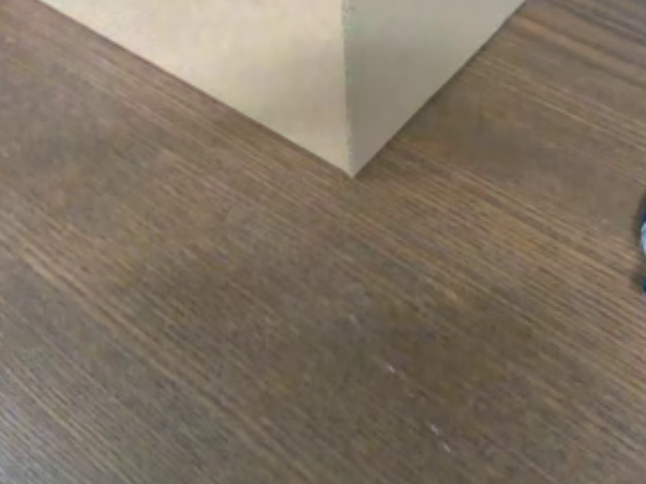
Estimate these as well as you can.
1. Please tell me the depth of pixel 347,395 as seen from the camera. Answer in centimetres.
20.1cm
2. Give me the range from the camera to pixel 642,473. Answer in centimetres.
18.4cm
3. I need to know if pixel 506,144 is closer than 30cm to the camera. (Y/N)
Y
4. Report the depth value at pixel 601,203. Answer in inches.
9.1in
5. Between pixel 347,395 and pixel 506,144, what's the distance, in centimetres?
10.1cm
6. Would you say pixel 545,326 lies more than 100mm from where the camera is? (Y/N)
Y
